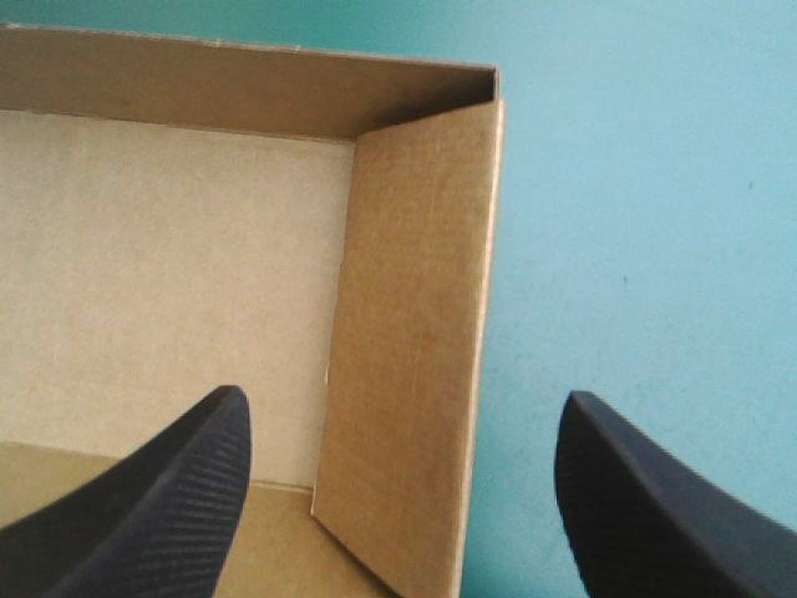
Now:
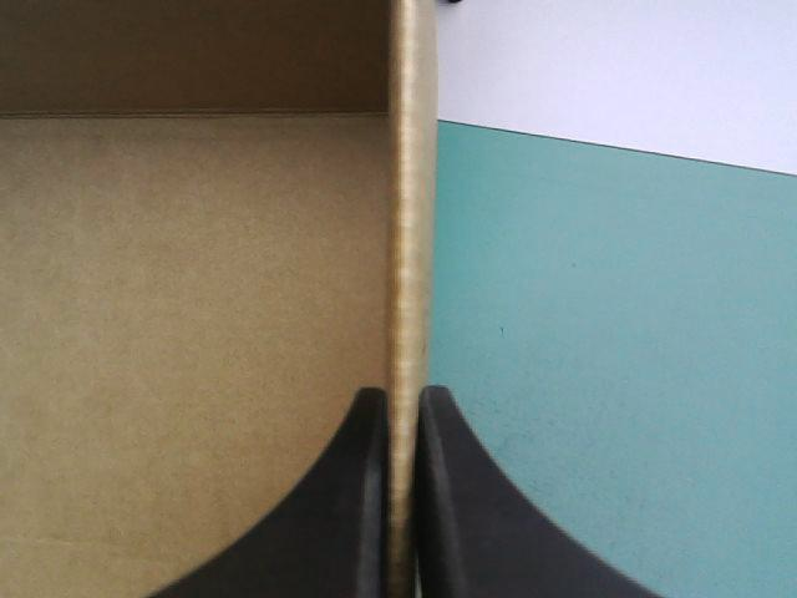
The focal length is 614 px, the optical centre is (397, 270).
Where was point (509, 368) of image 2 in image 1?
[624, 340]
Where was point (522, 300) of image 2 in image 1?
[652, 228]
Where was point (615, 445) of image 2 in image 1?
[779, 481]
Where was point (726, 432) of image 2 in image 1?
out of view
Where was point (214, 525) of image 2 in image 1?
out of view
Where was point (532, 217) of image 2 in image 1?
[680, 82]
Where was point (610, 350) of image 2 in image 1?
[787, 326]
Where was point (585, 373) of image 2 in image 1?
[744, 360]
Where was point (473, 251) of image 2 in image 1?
[579, 133]
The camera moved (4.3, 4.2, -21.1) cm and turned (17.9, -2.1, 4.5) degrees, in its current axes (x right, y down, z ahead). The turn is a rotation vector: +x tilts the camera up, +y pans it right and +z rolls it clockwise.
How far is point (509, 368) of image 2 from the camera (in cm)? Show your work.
In image 1: (624, 340)
Lens distortion: small
Without the rotation = (624, 340) rotated by (-17.9, 2.1, -4.5) degrees = (684, 529)
Parallax in x = 684 − 509 = 175 px
Pixels from centre = 684 − 397 = 287 px
Depth = (focal length × move right − pixels from centre × move ahead) ÷ parallax = (614 × 4.3 − 287 × (-21.1)) ÷ 175 = (2640.2 − (-6055.7)) ÷ 175 = 8695.9 ÷ 175 = 49.7 cm
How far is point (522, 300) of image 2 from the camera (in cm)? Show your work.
In image 1: (652, 228)
Lens distortion: small
Without the rotation = (652, 228) rotated by (-17.9, 2.1, -4.5) degrees = (689, 402)
Parallax in x = 689 − 522 = 167 px
Pixels from centre = 689 − 397 = 292 px
Depth = (focal length × move right − pixels from centre × move ahead) ÷ parallax = (614 × 4.3 − 292 × (-21.1)) ÷ 167 = (2640.2 − (-6161.2)) ÷ 167 = 8801.4 ÷ 167 = 52.7 cm
